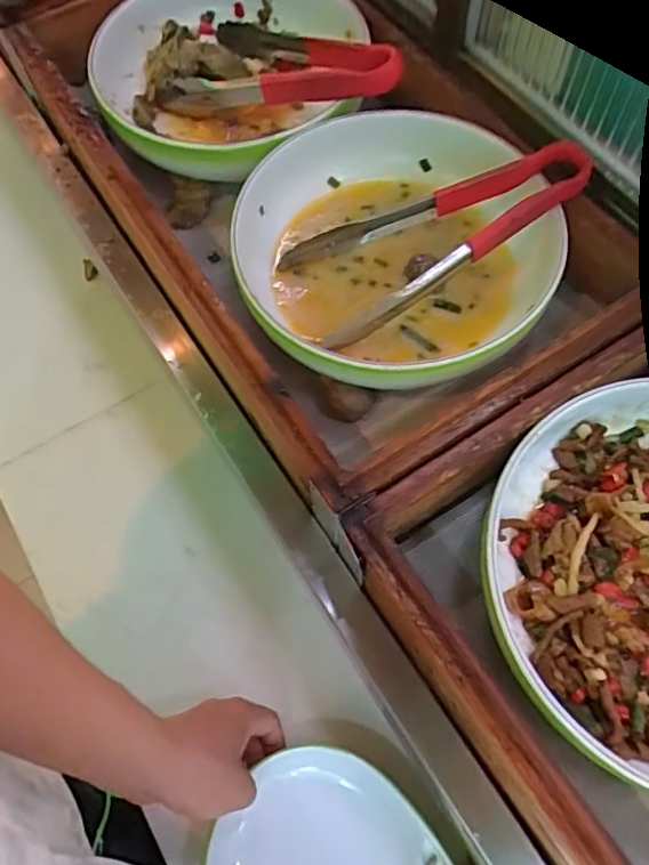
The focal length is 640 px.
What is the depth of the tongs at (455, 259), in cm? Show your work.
Edge pixels: (276, 269), (590, 158)
Physical span ≈ 24.6 cm
Apparent span = √((590 − 276)² + (269 − 158)²) = 333 px
Depth = focal length × physical span ÷ apparent span = 640 × 24.6 ÷ 333 = 47.3 cm
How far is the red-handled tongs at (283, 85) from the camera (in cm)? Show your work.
Edge pixels: (162, 89), (402, 67)
Physical span ≈ 20.1 cm
Apparent span = √((402 − 162)² + (89 − 67)²) = 241 px
Depth = focal length × physical span ÷ apparent span = 640 × 20.1 ÷ 241 = 53.4 cm
